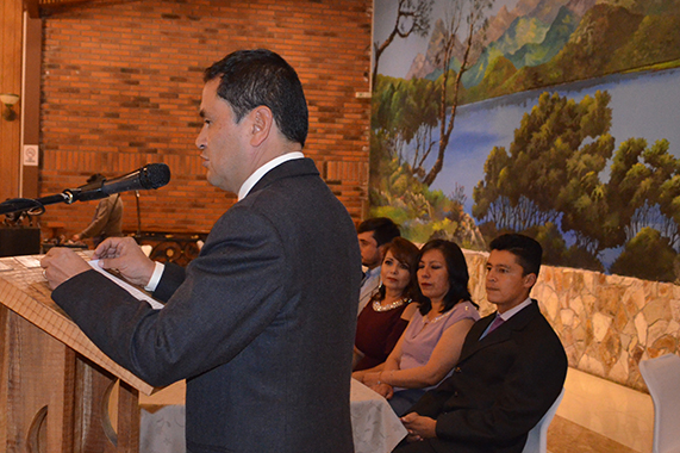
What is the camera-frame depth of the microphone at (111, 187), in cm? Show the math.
Edges: (63, 192), (171, 173)
Actual size parallel to the image plane ≈ 23.5 cm
Apparent size = √((171 - 63)² + (192 - 173)²) = 110 px
Focal length ≈ 770 px
Depth = focal length · actual size / apparent size = 770 · 23.5 / 110 = 164.5 cm
